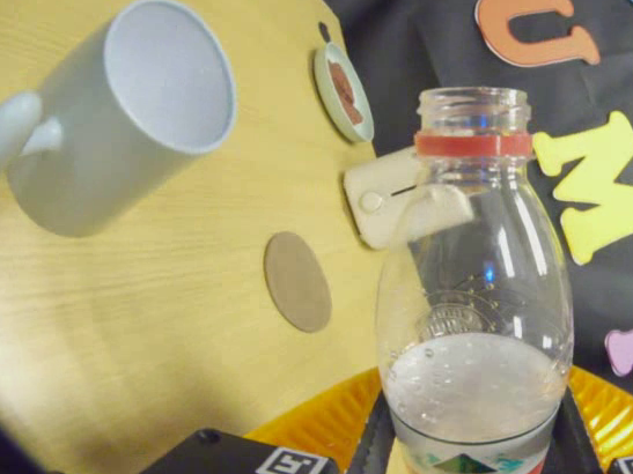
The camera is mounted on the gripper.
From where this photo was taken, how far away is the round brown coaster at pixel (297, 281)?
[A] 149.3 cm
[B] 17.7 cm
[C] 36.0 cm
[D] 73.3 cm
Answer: [C]
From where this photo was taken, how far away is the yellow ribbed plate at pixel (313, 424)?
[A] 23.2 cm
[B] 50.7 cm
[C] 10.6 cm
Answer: [C]
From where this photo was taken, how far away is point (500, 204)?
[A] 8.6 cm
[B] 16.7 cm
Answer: [A]
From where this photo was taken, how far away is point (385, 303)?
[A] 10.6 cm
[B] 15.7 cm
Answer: [A]
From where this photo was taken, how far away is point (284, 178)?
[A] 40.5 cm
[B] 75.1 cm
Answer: [A]
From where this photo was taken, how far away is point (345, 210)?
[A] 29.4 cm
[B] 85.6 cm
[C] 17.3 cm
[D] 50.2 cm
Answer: [D]
